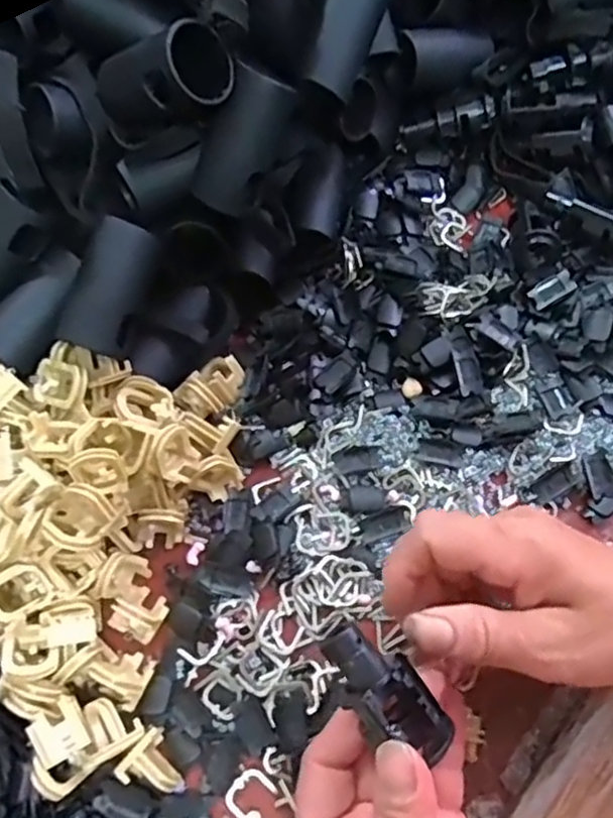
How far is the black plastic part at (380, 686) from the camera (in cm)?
22.9
